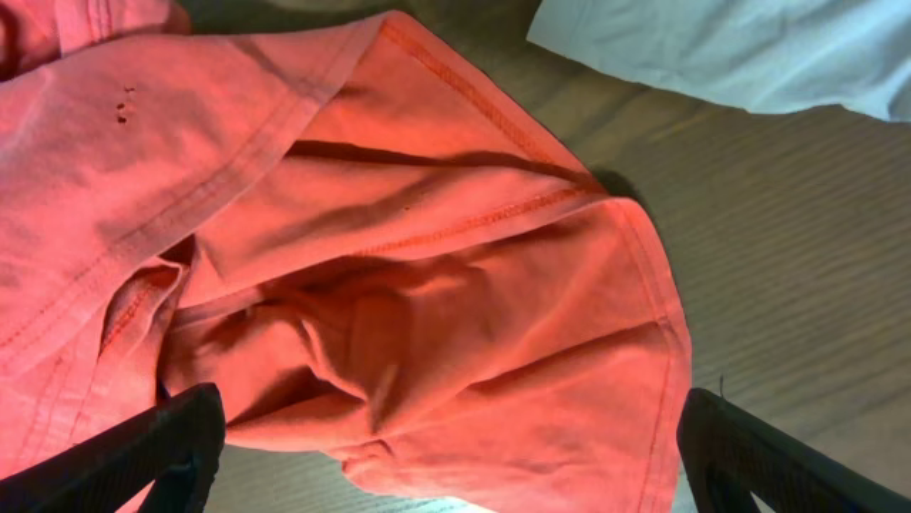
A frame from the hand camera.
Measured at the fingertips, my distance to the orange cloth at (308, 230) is 0.13 m.
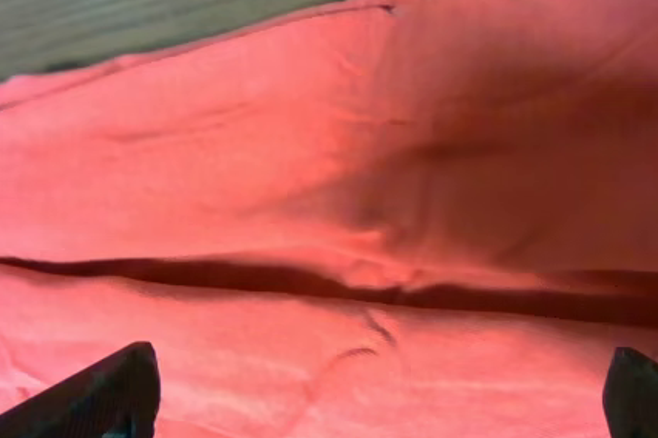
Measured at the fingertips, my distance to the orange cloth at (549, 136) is 0.09 m.
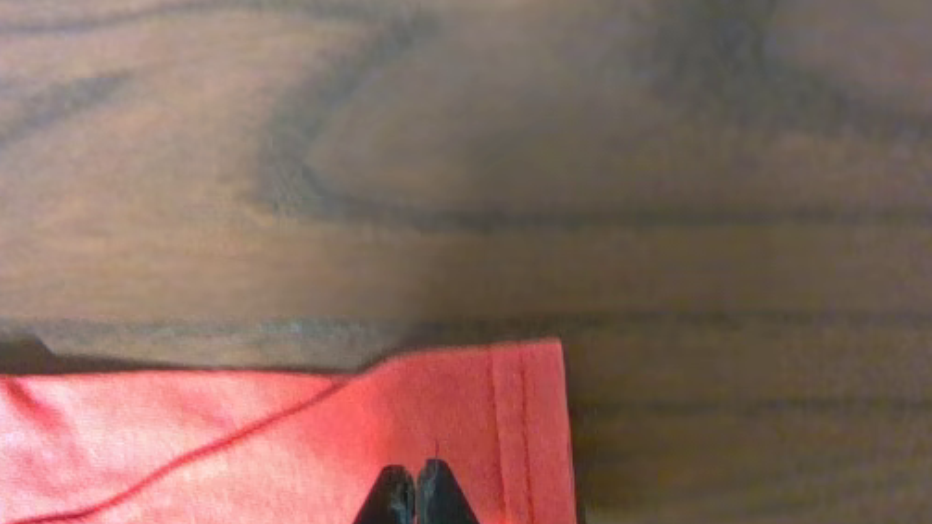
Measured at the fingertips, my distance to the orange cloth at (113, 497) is 0.07 m.
